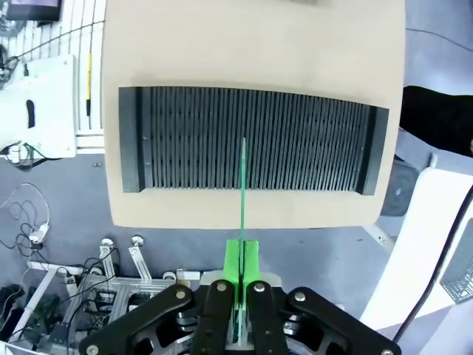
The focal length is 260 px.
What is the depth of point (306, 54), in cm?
42.9
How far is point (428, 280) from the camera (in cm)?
72.7
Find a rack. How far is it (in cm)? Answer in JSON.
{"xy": [192, 140], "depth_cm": 43.9}
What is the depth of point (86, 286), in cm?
136.1
